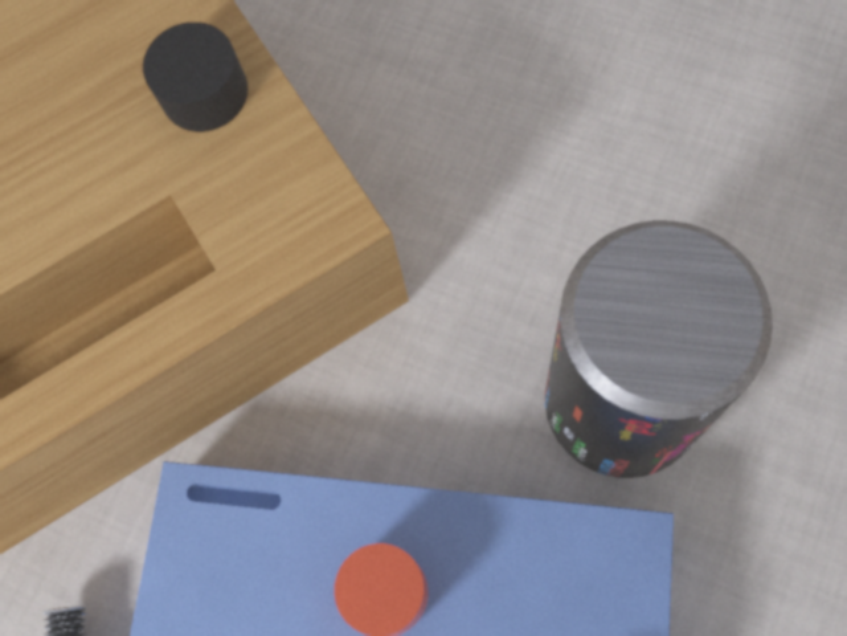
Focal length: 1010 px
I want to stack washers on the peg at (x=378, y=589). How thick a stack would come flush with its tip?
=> 2.5 centimeters
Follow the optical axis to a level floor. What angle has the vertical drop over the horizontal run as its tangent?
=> 71 degrees
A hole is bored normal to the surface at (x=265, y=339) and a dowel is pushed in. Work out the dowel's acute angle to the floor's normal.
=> 90 degrees
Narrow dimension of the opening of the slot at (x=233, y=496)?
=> 0.7 centimeters
